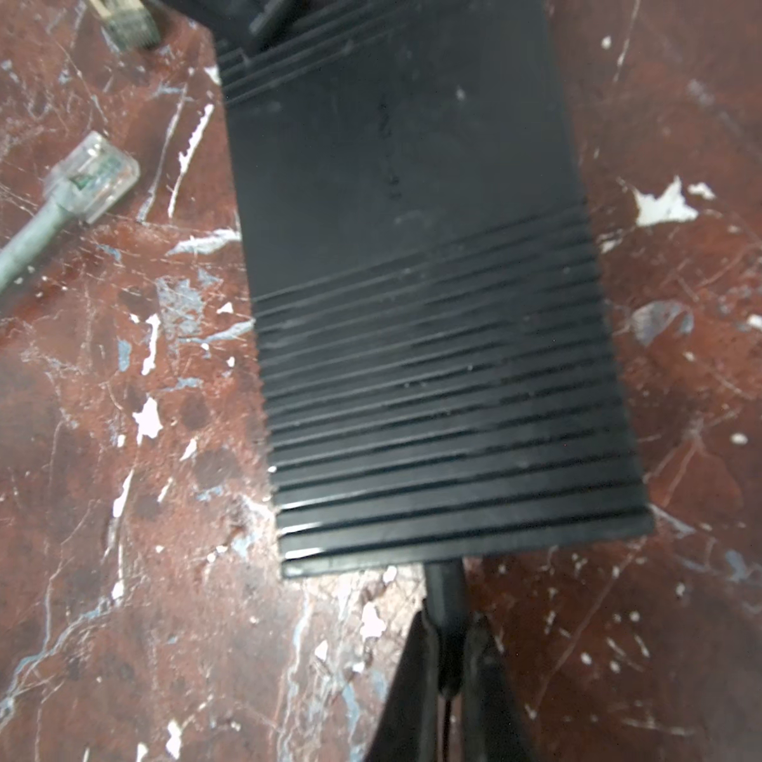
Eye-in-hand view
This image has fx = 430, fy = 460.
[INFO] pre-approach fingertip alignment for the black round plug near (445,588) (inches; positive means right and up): 0.0, 0.6
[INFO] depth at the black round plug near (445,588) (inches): 3.4
